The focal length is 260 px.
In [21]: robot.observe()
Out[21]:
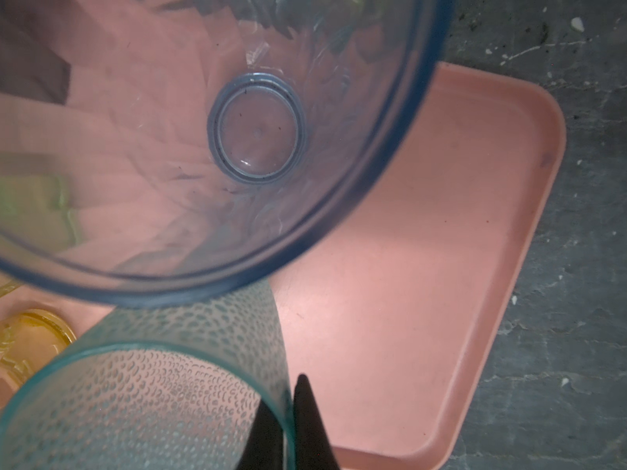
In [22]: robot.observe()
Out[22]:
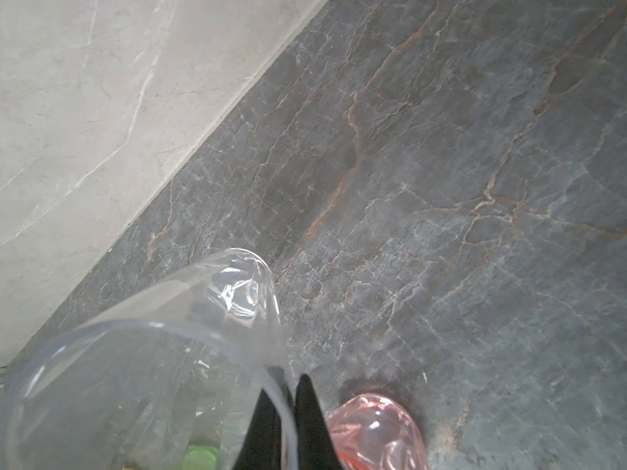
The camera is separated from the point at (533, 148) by 179 mm.
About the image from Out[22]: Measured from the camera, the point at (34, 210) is 290 mm away.
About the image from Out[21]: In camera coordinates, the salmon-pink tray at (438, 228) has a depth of 184 mm.
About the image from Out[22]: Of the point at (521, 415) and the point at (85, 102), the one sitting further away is the point at (85, 102).
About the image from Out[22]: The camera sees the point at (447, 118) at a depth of 201 mm.
